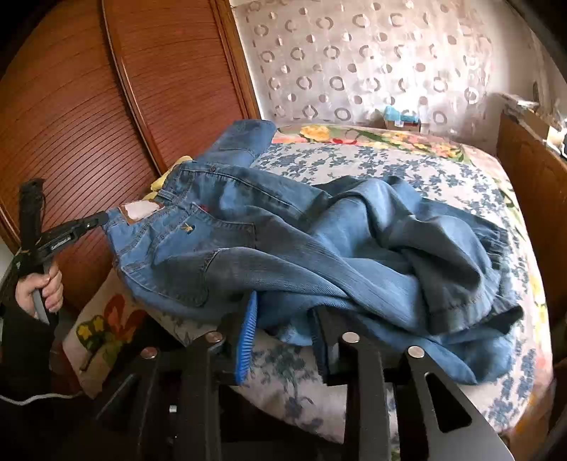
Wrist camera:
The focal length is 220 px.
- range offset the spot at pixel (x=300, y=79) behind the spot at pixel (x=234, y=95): 54.2 centimetres
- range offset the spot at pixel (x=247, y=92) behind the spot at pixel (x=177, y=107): 36.7 centimetres
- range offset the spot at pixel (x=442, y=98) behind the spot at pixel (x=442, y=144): 22.7 centimetres
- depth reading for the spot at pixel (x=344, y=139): 114.5 centimetres
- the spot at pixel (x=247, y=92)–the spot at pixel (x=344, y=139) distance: 72.8 centimetres
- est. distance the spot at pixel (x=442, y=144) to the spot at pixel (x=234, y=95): 133.7 centimetres
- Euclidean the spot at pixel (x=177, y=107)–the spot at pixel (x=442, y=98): 203.4 centimetres
